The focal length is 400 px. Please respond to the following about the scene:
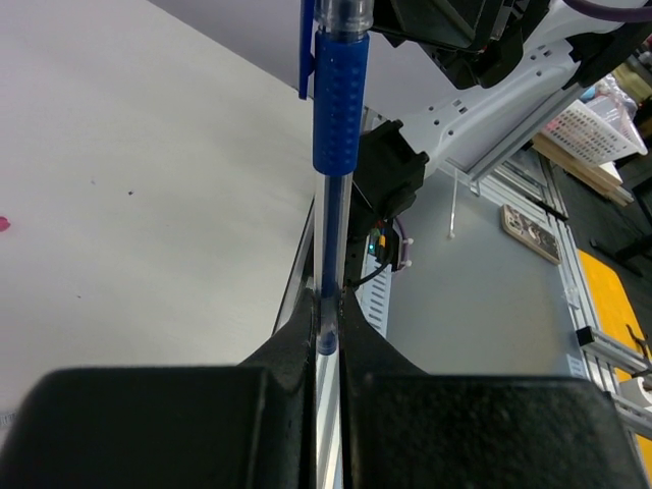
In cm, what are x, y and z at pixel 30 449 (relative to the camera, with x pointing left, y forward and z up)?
(2.4, 3.1, -1.6)

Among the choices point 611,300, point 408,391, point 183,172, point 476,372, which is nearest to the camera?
point 408,391

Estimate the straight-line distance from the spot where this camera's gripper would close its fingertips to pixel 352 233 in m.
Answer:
0.342

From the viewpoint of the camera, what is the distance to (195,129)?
0.498m

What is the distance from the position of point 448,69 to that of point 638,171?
185.64 inches

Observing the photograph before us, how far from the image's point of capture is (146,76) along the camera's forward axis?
0.504 meters

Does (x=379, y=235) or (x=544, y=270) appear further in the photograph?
(x=544, y=270)

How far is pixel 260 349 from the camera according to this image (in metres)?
0.090

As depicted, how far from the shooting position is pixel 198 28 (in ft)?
2.175

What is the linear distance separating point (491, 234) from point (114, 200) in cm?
59.6

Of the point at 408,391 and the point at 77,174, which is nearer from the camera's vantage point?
the point at 408,391

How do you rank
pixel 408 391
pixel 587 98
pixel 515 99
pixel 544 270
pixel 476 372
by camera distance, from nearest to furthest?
1. pixel 408 391
2. pixel 515 99
3. pixel 476 372
4. pixel 544 270
5. pixel 587 98

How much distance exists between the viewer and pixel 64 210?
1.189ft

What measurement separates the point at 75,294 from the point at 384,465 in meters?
0.370

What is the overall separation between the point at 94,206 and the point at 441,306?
43.0 centimetres

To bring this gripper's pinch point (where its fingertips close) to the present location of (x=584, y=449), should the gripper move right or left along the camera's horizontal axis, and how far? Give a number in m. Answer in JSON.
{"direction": "right", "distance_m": 0.021}

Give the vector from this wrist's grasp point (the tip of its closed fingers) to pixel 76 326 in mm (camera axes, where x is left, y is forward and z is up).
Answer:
(203, 169, -46)

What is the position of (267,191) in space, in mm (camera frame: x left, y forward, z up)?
(81, 504, 70)

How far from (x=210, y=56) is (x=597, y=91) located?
0.820 metres

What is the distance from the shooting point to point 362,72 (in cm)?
7.9

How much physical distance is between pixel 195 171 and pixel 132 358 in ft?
0.738

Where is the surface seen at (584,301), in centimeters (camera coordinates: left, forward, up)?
(-48.0, 75.3, -10.4)

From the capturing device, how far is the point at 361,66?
0.077 meters

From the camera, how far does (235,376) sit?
0.114 feet

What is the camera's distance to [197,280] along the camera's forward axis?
1.284 feet

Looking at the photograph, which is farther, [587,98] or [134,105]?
[587,98]

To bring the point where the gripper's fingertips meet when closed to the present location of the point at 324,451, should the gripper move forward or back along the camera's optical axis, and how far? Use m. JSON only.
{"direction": "back", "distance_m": 0.045}
